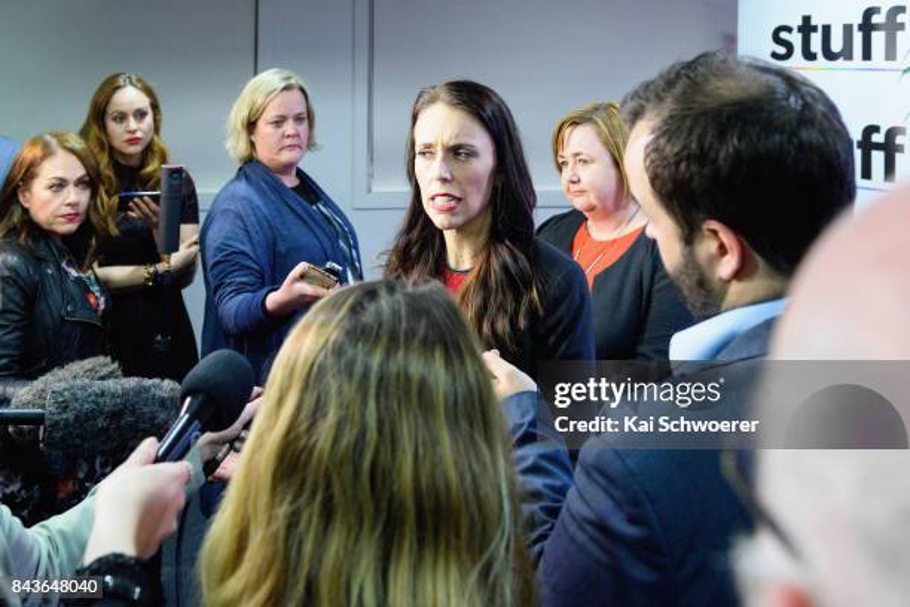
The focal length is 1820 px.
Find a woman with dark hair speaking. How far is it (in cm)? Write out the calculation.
Pixel: (486, 229)
Edges: (424, 90), (543, 357)
Apparent size = √((543 − 424)² + (357 − 90)²) = 292 px
Real size ≈ 45.2 cm
Distance = focal length × real size ÷ apparent size = 1820 × 45.2 ÷ 292 = 281.7 cm
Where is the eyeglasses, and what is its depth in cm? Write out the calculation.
Pixel: (748, 496)
Edges: (726, 450), (797, 560)
Apparent size = √((797 − 726)² + (560 − 450)²) = 131 px
Real size ≈ 13.2 cm
Distance = focal length × real size ÷ apparent size = 1820 × 13.2 ÷ 131 = 183.4 cm
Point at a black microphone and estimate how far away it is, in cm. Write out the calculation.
Pixel: (208, 400)
Edges: (164, 460), (241, 356)
Apparent size = √((241 − 164)² + (460 − 356)²) = 129 px
Real size ≈ 15.6 cm
Distance = focal length × real size ÷ apparent size = 1820 × 15.6 ÷ 129 = 220.1 cm
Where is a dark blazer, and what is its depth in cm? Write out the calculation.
Pixel: (260, 259)
Edges: (232, 348), (298, 170)
Apparent size = √((298 − 232)² + (348 − 170)²) = 190 px
Real size ≈ 38.0 cm
Distance = focal length × real size ÷ apparent size = 1820 × 38.0 ÷ 190 = 364.0 cm
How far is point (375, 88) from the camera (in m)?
5.972
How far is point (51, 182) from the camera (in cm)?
364.0
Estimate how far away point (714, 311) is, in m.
1.956
